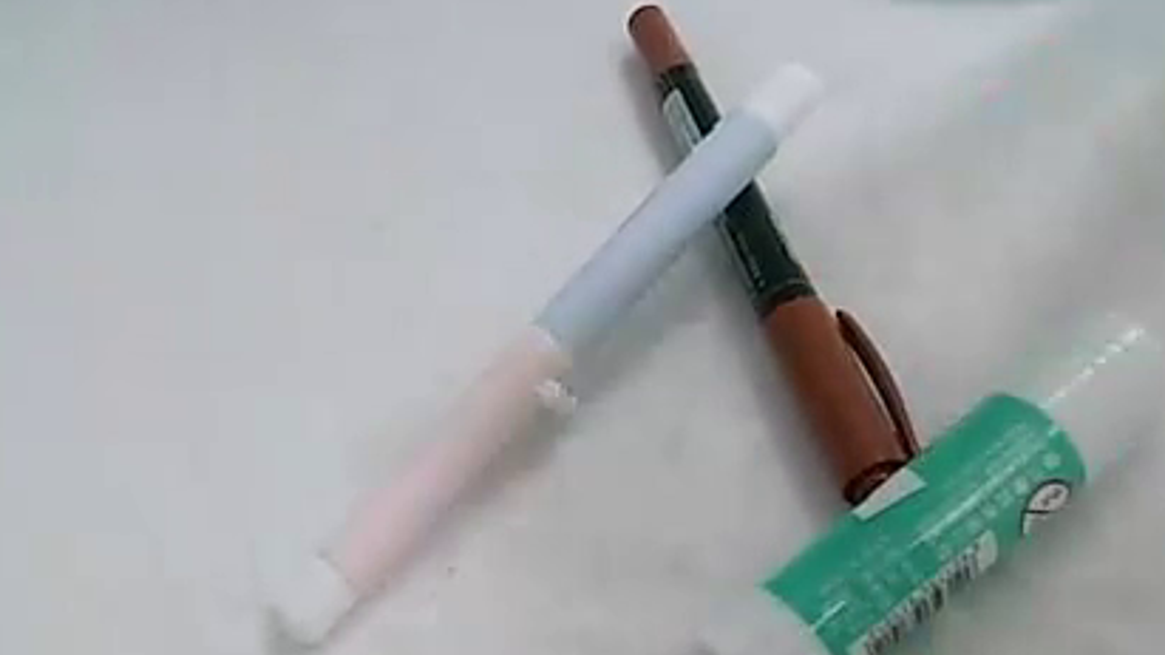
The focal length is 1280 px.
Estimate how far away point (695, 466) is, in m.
0.212
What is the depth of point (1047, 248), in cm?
21.3
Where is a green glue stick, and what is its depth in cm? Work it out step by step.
Pixel: (1038, 440)
Edges: (904, 469), (985, 570)
Size in pixels = √((985 − 904)² + (570 − 469)²) = 129 px
Actual size ≈ 1.8 cm
Depth = focal length × actual size ÷ size in pixels = 1280 × 1.8 ÷ 129 = 17.9 cm
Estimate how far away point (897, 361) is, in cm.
21.2
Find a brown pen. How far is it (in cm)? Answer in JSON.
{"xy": [843, 384], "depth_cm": 20.3}
